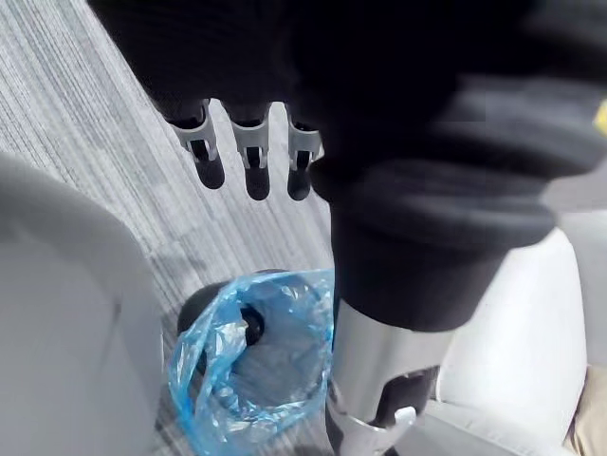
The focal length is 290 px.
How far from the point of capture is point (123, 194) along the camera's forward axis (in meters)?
0.54

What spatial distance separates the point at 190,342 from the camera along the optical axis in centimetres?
30.6

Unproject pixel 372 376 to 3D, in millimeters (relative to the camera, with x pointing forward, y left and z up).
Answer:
(77, -17, -37)

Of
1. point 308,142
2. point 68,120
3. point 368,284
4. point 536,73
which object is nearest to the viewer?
point 536,73

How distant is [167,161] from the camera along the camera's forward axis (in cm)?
58.4

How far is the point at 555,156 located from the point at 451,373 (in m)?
0.60

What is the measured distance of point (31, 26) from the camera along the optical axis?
48.2 cm

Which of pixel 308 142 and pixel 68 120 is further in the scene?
pixel 68 120

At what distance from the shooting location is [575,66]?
1.76 inches

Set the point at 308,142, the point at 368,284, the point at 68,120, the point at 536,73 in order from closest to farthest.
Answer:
the point at 536,73, the point at 368,284, the point at 308,142, the point at 68,120

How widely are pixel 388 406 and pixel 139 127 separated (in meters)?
0.65

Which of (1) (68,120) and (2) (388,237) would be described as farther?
(1) (68,120)

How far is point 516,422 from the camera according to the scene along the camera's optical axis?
1.486 ft

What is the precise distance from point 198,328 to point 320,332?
0.23 m

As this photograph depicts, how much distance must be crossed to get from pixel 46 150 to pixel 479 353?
846 mm

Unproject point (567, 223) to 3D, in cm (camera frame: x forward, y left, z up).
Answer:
(84.1, -76.0, 3.8)

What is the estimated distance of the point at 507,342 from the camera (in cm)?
53.2

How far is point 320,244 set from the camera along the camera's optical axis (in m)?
0.78

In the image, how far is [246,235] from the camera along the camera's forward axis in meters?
0.66

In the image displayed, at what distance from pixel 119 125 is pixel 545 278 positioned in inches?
37.46

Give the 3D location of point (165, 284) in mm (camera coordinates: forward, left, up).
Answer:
(568, 287, -95)

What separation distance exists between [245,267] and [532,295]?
0.62 meters

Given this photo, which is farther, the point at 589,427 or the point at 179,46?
the point at 589,427
